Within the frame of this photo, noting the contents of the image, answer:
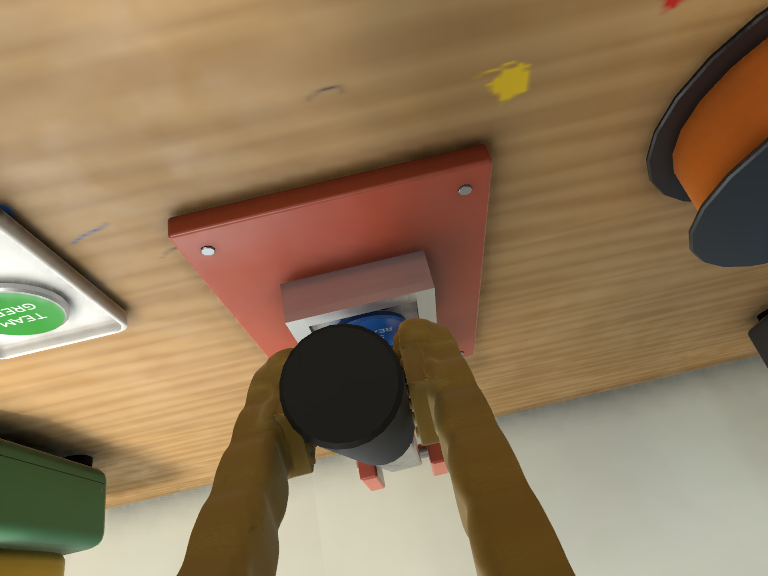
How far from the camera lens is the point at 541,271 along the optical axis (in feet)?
1.218

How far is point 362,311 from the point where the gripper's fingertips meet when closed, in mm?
119

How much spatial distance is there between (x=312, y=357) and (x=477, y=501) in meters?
0.049

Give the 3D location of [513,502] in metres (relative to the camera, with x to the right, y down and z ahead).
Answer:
(0.021, 0.034, 0.086)

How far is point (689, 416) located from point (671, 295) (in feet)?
0.987

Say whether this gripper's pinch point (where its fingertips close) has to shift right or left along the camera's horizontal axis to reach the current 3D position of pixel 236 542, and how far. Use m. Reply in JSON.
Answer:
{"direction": "left", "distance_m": 0.017}

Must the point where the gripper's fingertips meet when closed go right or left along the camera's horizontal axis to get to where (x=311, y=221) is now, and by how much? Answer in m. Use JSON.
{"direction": "left", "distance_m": 0.026}

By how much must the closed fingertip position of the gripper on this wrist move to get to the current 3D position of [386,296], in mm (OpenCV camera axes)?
(10, -23, 112)

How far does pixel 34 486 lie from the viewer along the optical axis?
1.359ft

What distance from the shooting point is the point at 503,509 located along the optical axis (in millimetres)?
85

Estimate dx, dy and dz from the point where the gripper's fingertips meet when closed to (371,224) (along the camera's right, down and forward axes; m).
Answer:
(0.002, -0.058, 0.093)

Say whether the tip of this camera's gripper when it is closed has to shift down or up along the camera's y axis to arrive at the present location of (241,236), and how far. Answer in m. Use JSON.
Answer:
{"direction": "up", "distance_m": 0.051}

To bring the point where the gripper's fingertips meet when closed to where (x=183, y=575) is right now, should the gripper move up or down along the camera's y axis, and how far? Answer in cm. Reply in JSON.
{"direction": "down", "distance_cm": 1.9}

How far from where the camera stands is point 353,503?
673 millimetres

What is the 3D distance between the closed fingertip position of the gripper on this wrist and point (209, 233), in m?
0.115

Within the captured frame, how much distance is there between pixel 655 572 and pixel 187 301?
0.593 m

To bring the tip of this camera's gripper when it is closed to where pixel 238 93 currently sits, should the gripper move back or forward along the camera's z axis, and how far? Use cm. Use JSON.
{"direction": "forward", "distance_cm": 2.8}

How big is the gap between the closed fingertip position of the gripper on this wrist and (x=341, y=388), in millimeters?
53

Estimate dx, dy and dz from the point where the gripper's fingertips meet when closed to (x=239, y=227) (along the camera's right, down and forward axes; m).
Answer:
(-0.057, -0.055, 0.075)

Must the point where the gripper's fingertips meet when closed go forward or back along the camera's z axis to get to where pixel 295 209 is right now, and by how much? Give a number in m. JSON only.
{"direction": "forward", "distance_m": 0.072}
